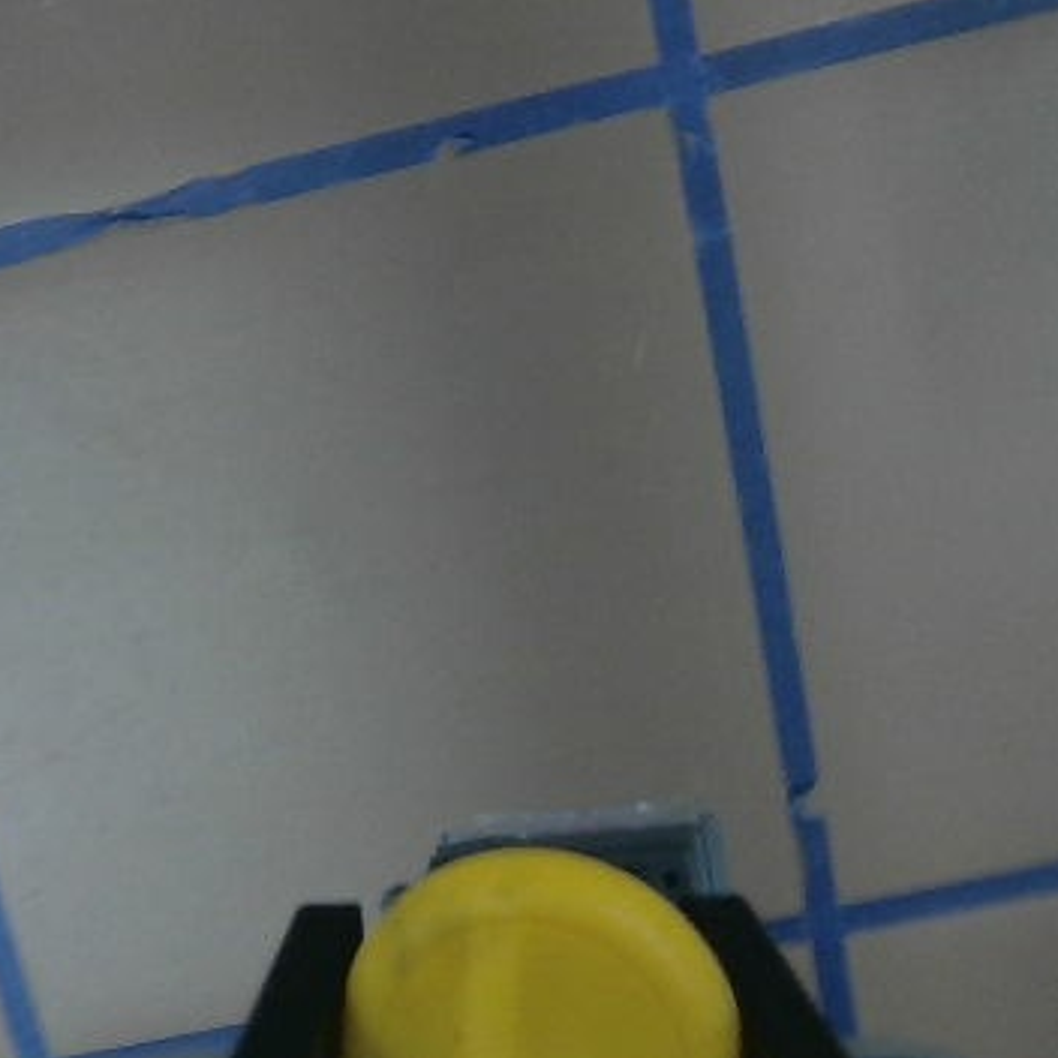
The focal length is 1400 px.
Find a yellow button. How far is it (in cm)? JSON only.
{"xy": [542, 1020], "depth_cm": 12.9}
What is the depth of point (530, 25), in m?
0.347
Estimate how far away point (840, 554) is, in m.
0.379
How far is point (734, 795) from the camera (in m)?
0.398
